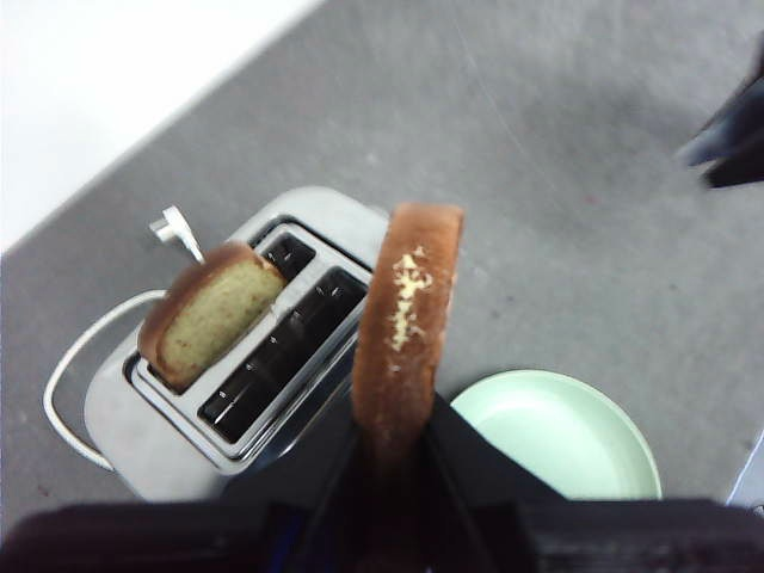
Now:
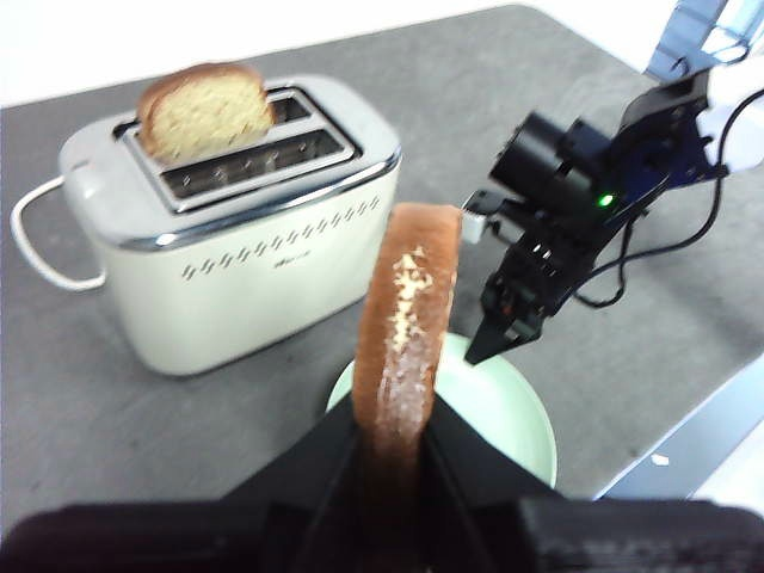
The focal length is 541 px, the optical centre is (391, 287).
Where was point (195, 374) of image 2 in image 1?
hidden
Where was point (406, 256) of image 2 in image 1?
moved
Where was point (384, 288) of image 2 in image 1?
moved
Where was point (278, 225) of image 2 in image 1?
hidden
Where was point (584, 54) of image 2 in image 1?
out of view
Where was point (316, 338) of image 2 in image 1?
hidden
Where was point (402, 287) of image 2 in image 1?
moved
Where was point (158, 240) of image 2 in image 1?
hidden
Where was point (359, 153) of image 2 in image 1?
hidden
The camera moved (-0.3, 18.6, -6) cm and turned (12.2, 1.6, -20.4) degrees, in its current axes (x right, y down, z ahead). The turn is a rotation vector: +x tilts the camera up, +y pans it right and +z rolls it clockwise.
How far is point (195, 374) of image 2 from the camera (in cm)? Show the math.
Match in image 1: hidden, so can't triangulate
Depth ≈ 49.7 cm
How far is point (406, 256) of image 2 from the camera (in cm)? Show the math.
Match in image 1: it moved, so can't triangulate
Depth ≈ 10.2 cm
